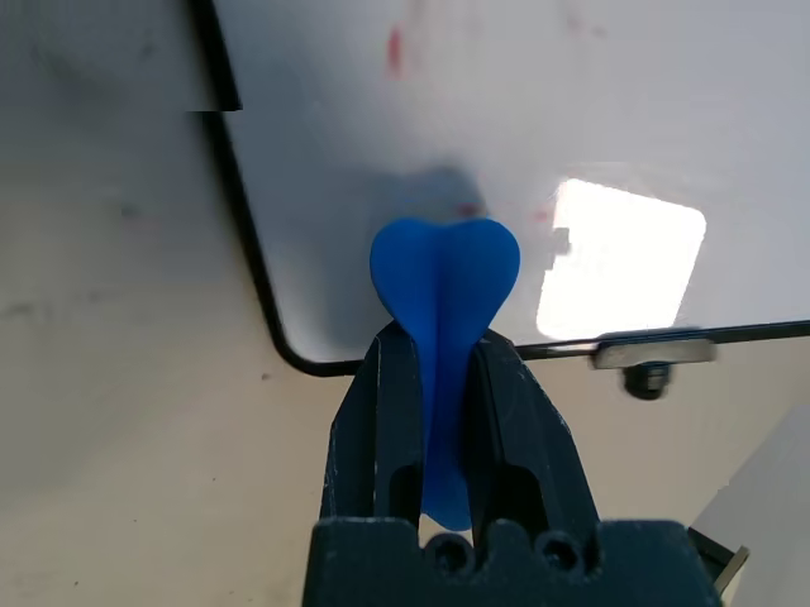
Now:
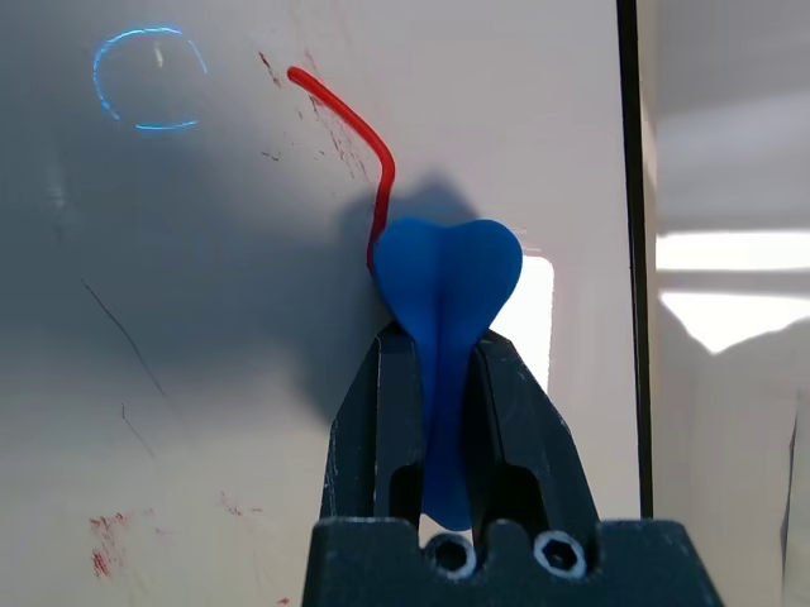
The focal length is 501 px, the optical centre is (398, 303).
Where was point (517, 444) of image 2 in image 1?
on the gripper
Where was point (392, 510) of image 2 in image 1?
on the gripper
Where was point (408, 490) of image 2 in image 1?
on the gripper
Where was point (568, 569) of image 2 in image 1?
on the gripper
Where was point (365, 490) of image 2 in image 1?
on the gripper
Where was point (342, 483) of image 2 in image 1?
on the gripper
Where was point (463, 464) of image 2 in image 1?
on the gripper
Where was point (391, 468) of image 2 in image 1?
on the gripper
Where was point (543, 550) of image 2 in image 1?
on the gripper
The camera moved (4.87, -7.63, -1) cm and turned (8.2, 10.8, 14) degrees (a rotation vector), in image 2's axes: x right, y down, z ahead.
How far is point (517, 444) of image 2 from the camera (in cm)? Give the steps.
Match in image 1: it moves with the camera, so can't triangulate
Estimated depth ~ 8.1 cm
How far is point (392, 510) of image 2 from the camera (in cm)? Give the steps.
Match in image 1: it moves with the camera, so can't triangulate
Estimated depth ~ 7.1 cm
